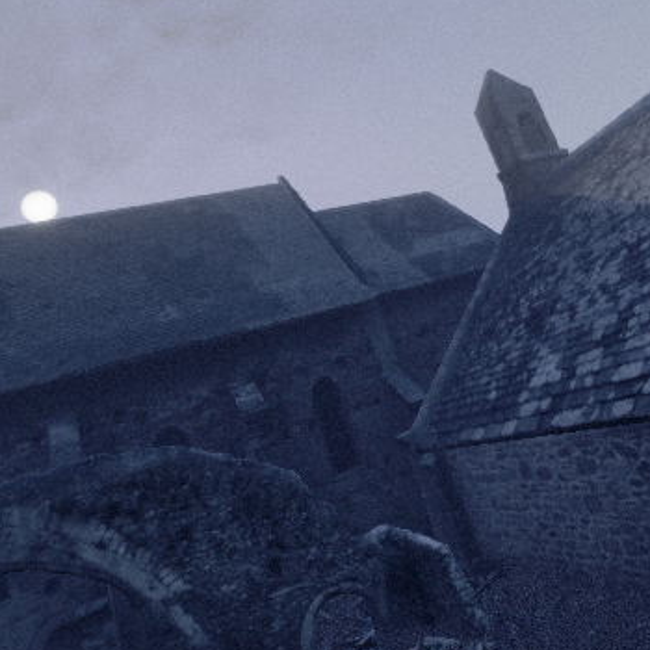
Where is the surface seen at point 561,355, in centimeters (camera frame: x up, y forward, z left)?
(-53, 1134, -454)

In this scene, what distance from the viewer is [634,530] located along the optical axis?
9571 mm

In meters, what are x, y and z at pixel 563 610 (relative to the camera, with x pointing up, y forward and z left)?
(-4.35, 9.78, -3.74)

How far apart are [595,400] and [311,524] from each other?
5.47 m

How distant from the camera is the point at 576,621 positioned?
9.09 m

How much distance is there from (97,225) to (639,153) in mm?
16540

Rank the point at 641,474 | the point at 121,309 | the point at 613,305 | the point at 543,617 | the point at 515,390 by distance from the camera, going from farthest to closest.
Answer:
1. the point at 121,309
2. the point at 515,390
3. the point at 613,305
4. the point at 543,617
5. the point at 641,474

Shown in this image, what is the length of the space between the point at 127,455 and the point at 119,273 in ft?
28.0

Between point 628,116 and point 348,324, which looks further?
point 348,324

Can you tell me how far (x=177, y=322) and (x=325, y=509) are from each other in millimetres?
7430

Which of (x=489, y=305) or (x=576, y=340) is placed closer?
(x=576, y=340)

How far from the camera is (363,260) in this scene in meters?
20.0

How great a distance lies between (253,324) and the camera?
16.6m

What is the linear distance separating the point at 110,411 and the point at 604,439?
11350mm

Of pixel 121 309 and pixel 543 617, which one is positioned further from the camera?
pixel 121 309

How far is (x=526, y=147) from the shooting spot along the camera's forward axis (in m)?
17.5

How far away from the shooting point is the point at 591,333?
10755 millimetres

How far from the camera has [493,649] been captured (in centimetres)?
935

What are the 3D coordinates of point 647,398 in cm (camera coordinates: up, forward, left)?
(-101, 853, -463)

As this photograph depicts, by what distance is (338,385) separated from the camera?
56.5ft

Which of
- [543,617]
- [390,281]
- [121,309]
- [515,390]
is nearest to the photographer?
[543,617]

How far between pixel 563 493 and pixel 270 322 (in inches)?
343

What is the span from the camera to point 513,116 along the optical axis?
58.1ft
